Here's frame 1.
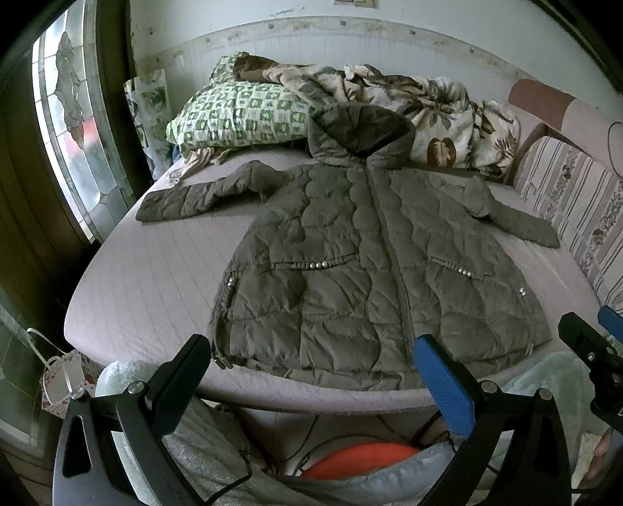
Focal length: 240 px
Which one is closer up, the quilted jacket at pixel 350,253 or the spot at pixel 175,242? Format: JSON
{"estimate": "quilted jacket at pixel 350,253"}
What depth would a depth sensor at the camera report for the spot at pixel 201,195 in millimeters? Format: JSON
{"estimate_mm": 564}
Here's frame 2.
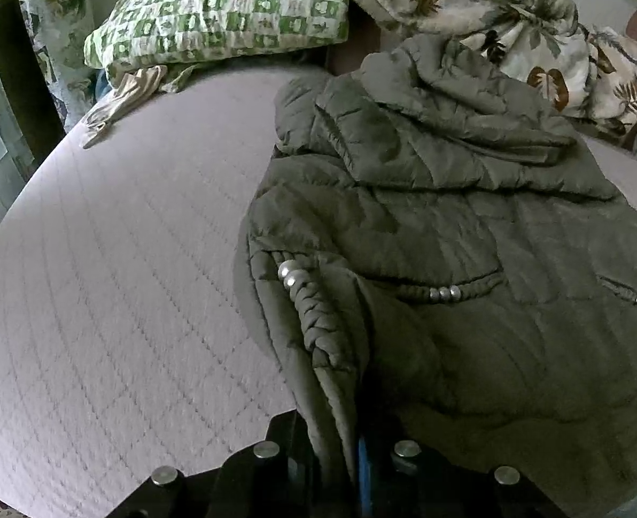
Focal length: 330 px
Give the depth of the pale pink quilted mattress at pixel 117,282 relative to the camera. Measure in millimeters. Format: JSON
{"estimate_mm": 251}
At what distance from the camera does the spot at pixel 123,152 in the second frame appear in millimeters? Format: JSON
{"estimate_mm": 400}
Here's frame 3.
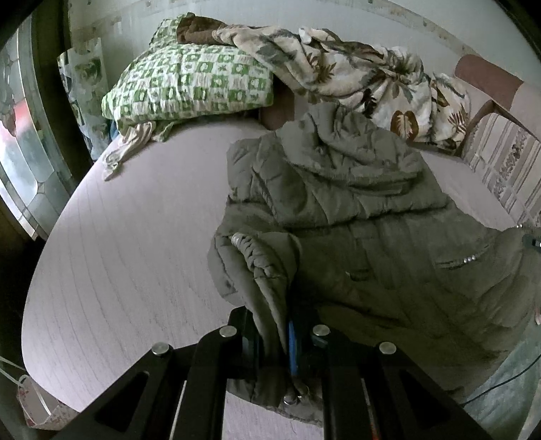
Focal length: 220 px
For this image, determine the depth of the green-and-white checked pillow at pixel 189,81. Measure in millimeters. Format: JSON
{"estimate_mm": 458}
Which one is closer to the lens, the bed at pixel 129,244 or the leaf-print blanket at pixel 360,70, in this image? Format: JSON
{"estimate": "bed"}
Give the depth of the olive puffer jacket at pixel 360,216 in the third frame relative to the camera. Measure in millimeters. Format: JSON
{"estimate_mm": 316}
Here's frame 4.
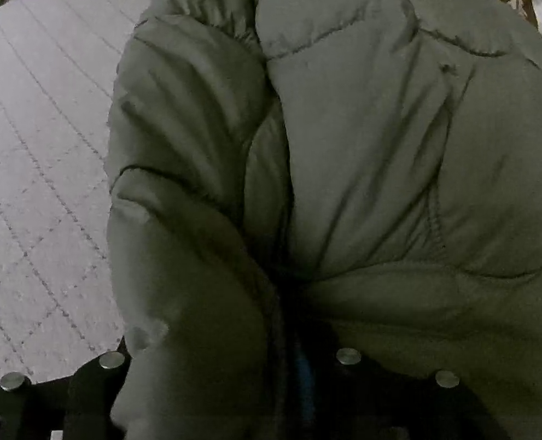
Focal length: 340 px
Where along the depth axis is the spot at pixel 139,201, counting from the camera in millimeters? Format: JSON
{"estimate_mm": 83}
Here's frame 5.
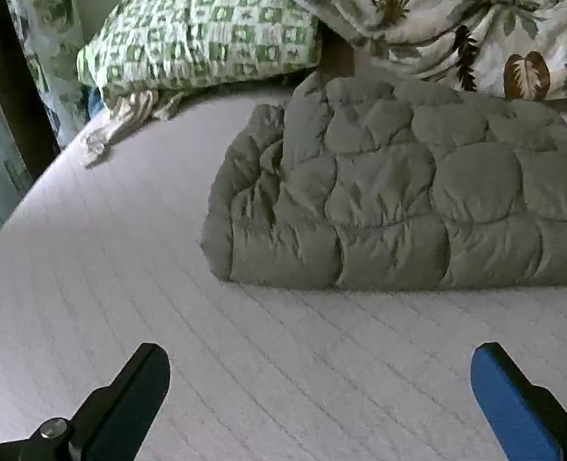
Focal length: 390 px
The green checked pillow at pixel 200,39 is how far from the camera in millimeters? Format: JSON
{"estimate_mm": 671}
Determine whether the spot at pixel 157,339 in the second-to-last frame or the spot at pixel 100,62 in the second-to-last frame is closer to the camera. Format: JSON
{"estimate": "spot at pixel 157,339 in the second-to-last frame"}
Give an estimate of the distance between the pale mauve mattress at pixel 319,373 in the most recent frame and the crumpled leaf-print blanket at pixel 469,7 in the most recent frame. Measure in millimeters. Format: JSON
{"estimate_mm": 781}
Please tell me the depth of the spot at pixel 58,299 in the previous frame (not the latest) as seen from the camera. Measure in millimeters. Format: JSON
{"estimate_mm": 134}
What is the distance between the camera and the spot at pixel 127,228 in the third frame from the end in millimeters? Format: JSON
{"estimate_mm": 334}
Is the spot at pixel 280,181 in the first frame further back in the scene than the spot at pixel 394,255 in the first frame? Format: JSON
{"estimate": true}
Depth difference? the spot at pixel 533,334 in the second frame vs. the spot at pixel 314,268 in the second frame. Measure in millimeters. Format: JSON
{"estimate_mm": 46}
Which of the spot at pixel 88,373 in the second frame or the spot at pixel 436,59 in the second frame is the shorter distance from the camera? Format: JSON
{"estimate": "spot at pixel 88,373 in the second frame"}
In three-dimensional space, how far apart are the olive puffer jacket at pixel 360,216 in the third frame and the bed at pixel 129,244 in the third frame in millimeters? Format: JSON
{"estimate_mm": 377}
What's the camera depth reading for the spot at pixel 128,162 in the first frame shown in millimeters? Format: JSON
{"estimate_mm": 810}
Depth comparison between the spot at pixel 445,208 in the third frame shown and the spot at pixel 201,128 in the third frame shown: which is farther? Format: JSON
{"estimate": "spot at pixel 201,128 in the third frame shown"}
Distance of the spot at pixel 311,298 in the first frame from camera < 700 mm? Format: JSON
{"estimate": true}
